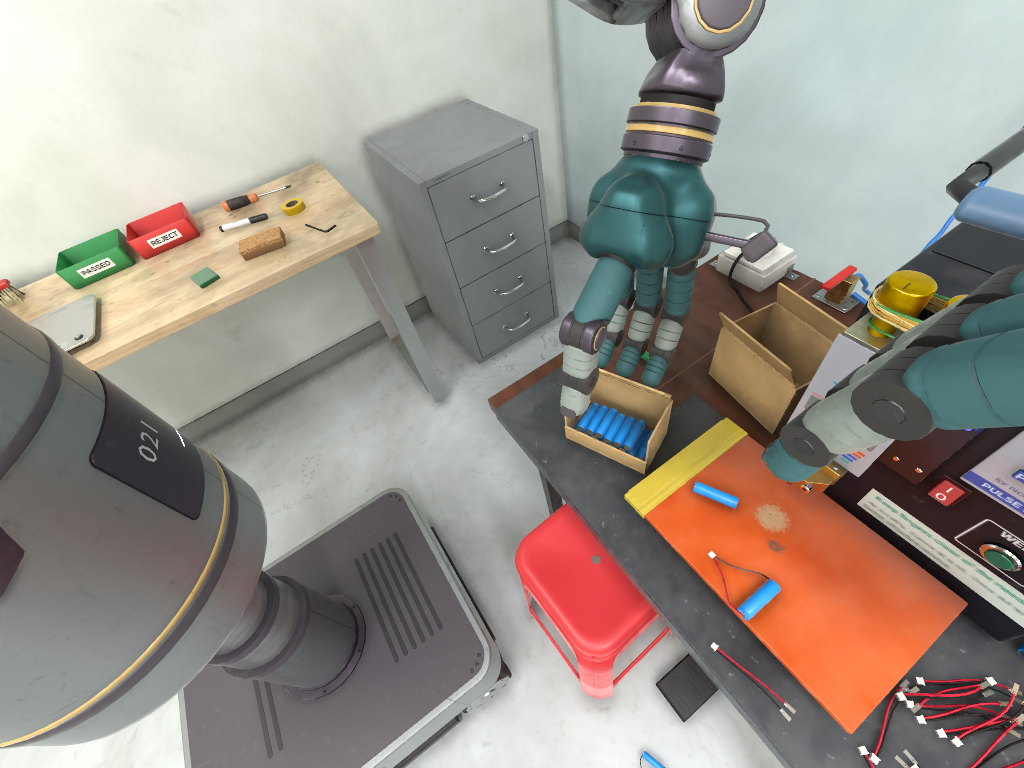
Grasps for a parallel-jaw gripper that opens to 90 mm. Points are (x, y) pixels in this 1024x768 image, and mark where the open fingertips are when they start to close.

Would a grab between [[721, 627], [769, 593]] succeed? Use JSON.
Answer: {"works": false, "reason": "finger_hits_object"}

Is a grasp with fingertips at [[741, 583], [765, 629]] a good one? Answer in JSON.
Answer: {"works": true}

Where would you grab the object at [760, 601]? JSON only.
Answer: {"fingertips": [[742, 584], [774, 617]]}

